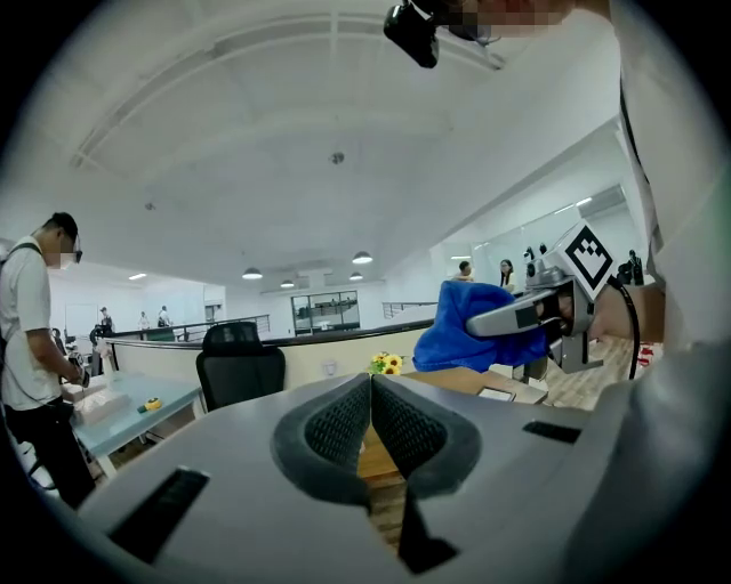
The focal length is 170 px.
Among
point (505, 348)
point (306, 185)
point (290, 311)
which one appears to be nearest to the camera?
point (505, 348)

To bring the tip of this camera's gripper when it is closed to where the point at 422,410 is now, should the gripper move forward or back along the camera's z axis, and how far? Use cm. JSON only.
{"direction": "back", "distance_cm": 4.7}

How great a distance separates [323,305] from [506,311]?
6112mm

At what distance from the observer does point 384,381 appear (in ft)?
0.323

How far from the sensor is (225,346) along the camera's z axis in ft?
2.408

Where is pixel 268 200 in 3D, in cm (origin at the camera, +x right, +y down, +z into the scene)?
(-201.6, -183.0, 298.5)

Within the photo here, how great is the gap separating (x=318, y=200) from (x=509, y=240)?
4.494 meters

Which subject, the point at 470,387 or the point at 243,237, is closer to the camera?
the point at 470,387

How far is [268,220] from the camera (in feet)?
11.710

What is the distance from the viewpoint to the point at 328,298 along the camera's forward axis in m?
6.033

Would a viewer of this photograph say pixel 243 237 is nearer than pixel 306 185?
No

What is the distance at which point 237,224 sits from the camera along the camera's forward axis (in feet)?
10.940

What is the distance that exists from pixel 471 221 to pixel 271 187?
3508 millimetres

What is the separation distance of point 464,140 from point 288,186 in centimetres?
300.5

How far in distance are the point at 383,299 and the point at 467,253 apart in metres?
3.176

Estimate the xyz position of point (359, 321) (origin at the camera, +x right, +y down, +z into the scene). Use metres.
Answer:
(-0.321, 1.108, 6.017)

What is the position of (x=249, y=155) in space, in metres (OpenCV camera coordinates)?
(-1.818, -2.064, 1.921)

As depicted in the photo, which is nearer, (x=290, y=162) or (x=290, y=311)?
(x=290, y=162)

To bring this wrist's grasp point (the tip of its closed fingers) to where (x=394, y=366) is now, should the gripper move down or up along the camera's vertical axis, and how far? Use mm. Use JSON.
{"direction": "down", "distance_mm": 338}

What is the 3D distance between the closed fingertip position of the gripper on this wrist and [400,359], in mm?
822

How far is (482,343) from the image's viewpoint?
0.531 feet

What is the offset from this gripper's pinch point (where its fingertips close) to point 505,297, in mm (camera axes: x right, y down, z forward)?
(152, -45, 60)

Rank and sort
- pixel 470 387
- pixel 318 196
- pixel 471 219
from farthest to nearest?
pixel 318 196 → pixel 471 219 → pixel 470 387

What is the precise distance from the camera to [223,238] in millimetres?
3558

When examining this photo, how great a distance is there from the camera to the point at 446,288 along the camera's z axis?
0.665 feet

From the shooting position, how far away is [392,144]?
86.47 inches

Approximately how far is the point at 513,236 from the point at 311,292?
6.267 meters
